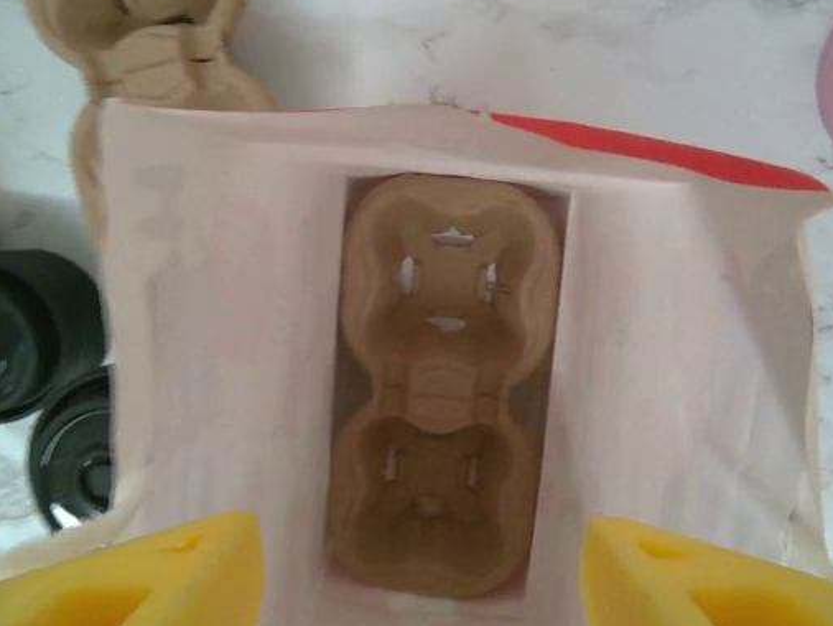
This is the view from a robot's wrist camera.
the pulp cup carrier at <443, 406> side relative to gripper (left/right) - right
measured depth of the pulp cup carrier at <443, 406> - 13 in
